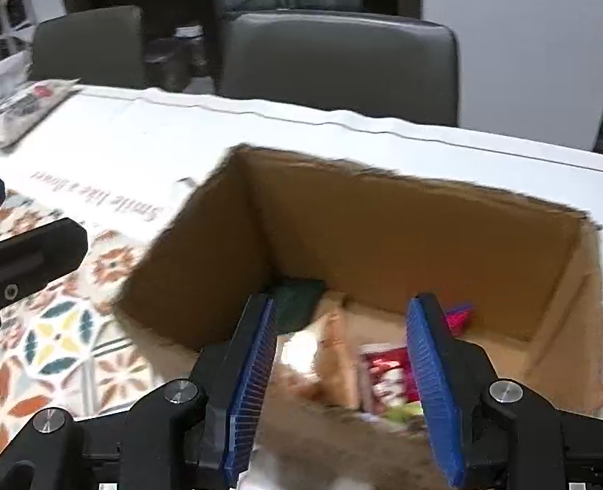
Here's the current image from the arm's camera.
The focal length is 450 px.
Query: ok so the point at (332, 397) and the point at (327, 19), which one is further away from the camera in this shot
Tell me briefly.
Result: The point at (327, 19), by depth.
Query: hey which is further back, the point at (291, 275) or the point at (600, 271)
Tell me briefly.
Result: Looks like the point at (291, 275).
Query: Say whether the point at (591, 229) sits closer to the lens than the point at (139, 139) does. Return a boolean.
Result: true
Query: Between the point at (591, 229) and the point at (327, 19), what's the distance? Answer in cm. Tell me briefly.
Result: Approximately 52.5 cm.
